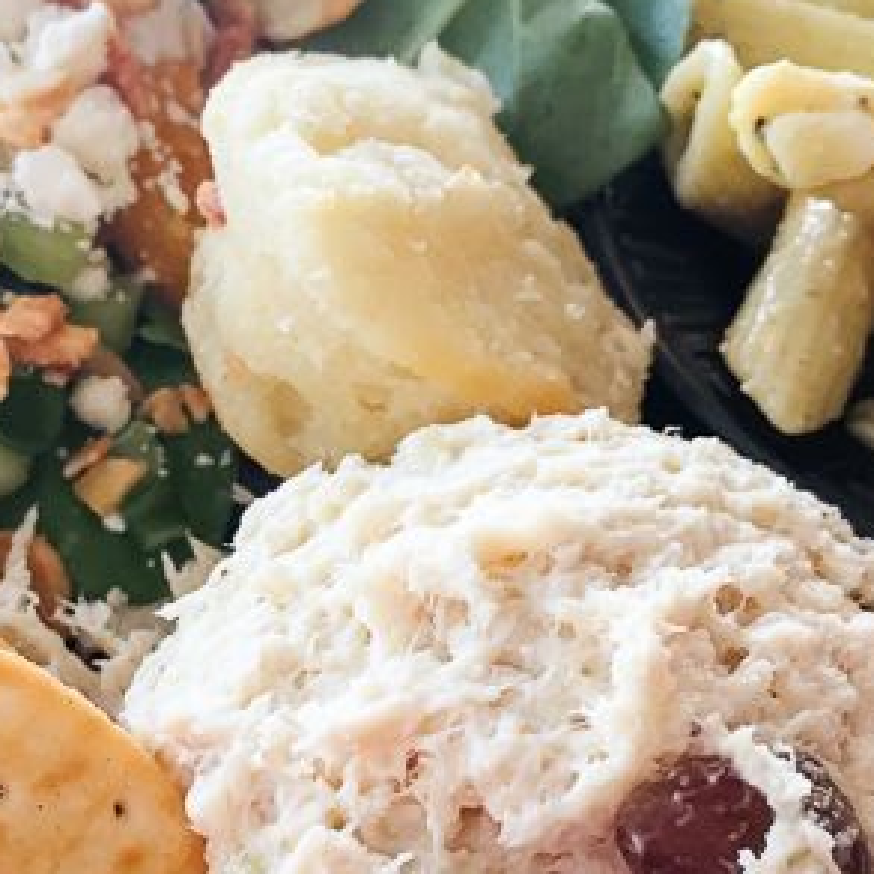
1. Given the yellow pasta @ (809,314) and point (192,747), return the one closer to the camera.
Point (192,747) is closest.
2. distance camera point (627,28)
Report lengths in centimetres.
It's roughly 40.5 cm from the lens.
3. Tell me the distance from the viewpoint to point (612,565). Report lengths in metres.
The camera is 0.312 m from point (612,565).
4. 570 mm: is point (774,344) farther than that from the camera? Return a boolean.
false
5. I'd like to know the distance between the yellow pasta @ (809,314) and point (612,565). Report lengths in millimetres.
64 mm or so.
